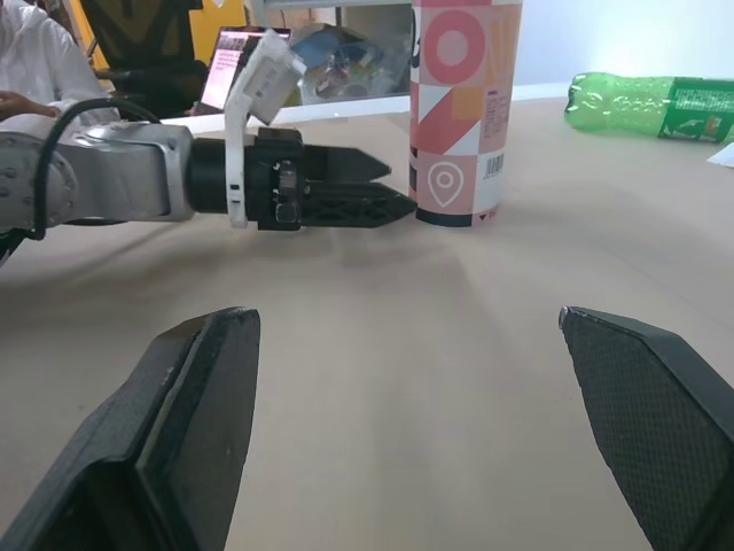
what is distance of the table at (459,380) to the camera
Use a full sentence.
In camera coordinates, the table at (459,380) has a depth of 20.3 cm.

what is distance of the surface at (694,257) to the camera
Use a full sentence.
In camera coordinates, the surface at (694,257) has a depth of 28.4 cm.

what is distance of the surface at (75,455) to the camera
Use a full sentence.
In camera coordinates, the surface at (75,455) has a depth of 5.5 cm.

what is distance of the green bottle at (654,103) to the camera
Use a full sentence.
In camera coordinates, the green bottle at (654,103) has a depth of 49.2 cm.

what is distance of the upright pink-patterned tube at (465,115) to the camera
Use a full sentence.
In camera coordinates, the upright pink-patterned tube at (465,115) has a depth of 28.6 cm.

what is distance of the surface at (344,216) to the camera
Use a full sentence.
In camera coordinates, the surface at (344,216) has a depth of 30.4 cm.

